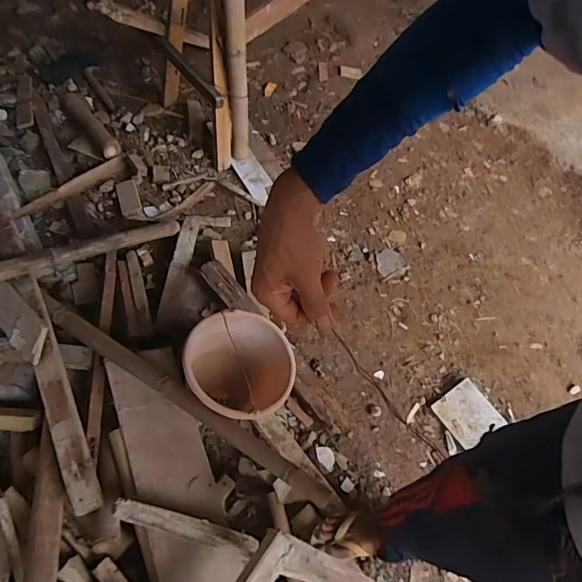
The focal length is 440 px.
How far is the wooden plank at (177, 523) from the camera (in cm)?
91.0
